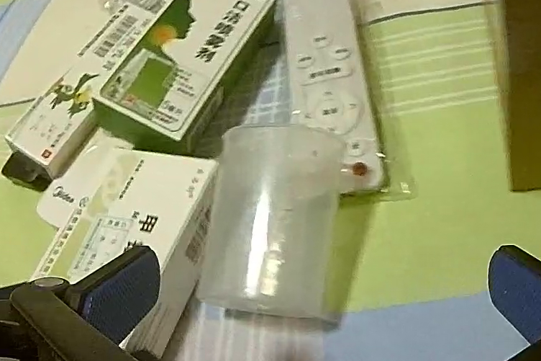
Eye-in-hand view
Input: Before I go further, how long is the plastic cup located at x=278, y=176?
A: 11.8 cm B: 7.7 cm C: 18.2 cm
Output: B: 7.7 cm
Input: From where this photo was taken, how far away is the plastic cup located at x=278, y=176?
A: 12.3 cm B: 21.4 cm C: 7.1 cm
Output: B: 21.4 cm
